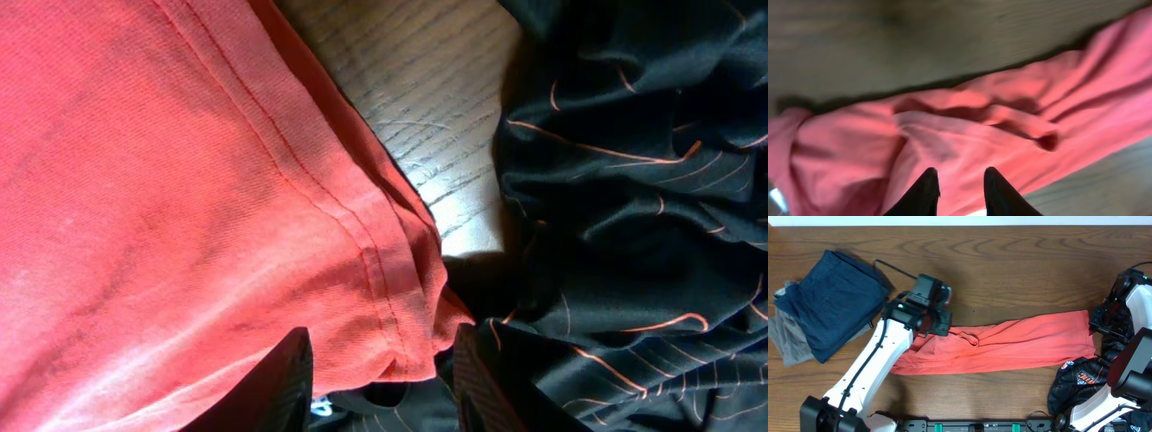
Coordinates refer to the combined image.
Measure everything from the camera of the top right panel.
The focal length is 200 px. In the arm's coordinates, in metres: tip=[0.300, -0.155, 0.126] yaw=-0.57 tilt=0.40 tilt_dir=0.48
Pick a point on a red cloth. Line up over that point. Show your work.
Red cloth: at (947, 132)
Going straight down, the gripper lands at: (938, 129)
Offset right in the picture ≈ 0.010 m
Offset up in the picture ≈ -0.004 m
Picture right, in the arm's axes = (cos(yaw), sin(yaw)) = (cos(-0.57), sin(-0.57)) = (0.842, -0.540)
Picture up, in the arm's axes = (-sin(yaw), cos(yaw)) = (0.540, 0.842)
Move = offset right × picture right + offset up × picture up = 0.010 × (0.842, -0.540) + (-0.004) × (0.540, 0.842) = (0.006, -0.009) m
Goal = tip + move = (0.300, -0.155) + (0.006, -0.009) = (0.306, -0.164) m
Distance to move = √(0.006² + (-0.009)²) = 0.011 m
Lined up to begin with (within 0.02 m)? 0.011 < 0.02, so yes
